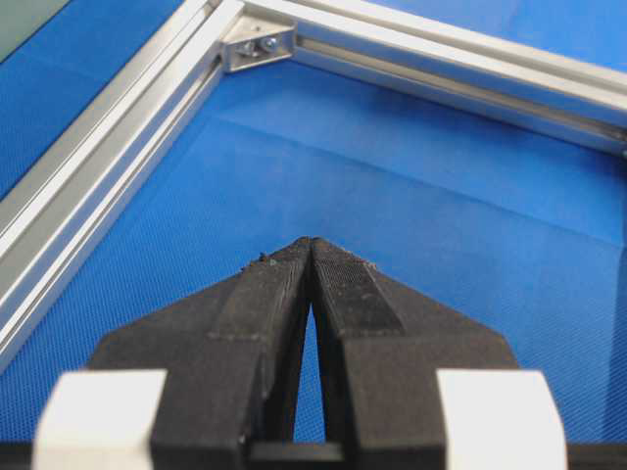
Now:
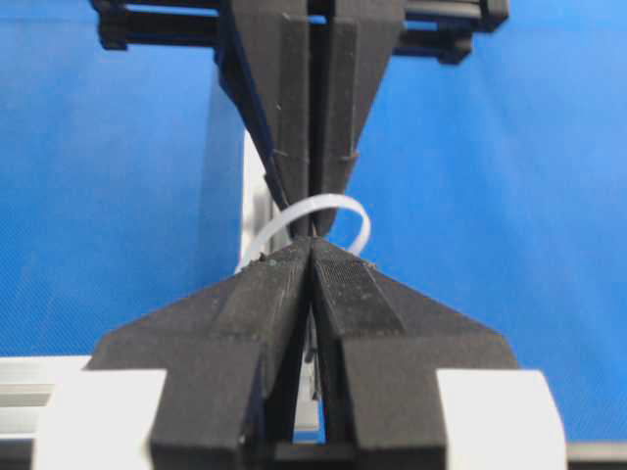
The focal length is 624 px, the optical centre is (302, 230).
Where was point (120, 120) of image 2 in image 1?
hidden
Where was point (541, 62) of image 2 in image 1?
out of view
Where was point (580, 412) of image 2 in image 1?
out of view
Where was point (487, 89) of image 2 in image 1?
out of view
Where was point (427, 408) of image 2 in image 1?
on the gripper
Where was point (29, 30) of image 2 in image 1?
[385, 180]
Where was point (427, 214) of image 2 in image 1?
out of view
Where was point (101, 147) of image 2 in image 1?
hidden
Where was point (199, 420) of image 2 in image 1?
on the gripper
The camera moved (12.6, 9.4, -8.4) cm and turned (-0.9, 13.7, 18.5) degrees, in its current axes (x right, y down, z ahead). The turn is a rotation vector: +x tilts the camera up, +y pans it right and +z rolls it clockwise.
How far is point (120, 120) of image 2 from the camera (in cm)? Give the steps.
Match in image 1: hidden, so can't triangulate
Estimated depth: about 33.2 cm
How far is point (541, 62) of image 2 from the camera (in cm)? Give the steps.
Match in image 1: out of view, so can't triangulate
Estimated depth: about 38.4 cm
